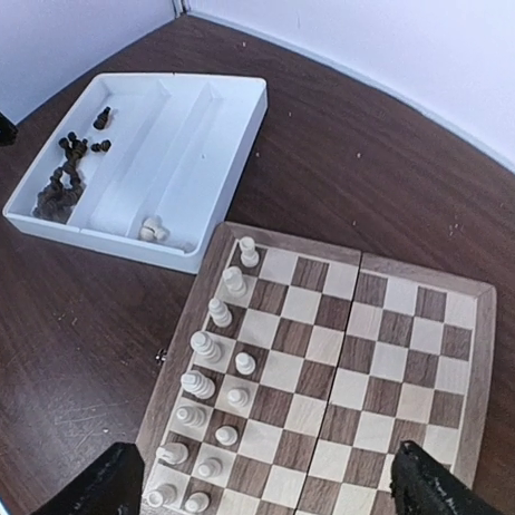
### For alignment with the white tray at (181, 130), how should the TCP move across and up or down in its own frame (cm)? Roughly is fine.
The gripper should go 10 cm to the left and 6 cm up.

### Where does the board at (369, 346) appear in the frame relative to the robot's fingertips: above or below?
In the frame, the board at (369, 346) is above the robot's fingertips.

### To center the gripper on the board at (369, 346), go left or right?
Right, that's it.

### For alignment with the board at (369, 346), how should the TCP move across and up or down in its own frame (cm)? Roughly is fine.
The sideways and vertical offset from the gripper's axis to the board at (369, 346) is 9 cm to the right and 10 cm down.

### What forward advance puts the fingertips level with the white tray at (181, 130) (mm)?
429 mm ahead.

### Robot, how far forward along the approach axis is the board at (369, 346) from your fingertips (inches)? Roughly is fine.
8 in ahead.

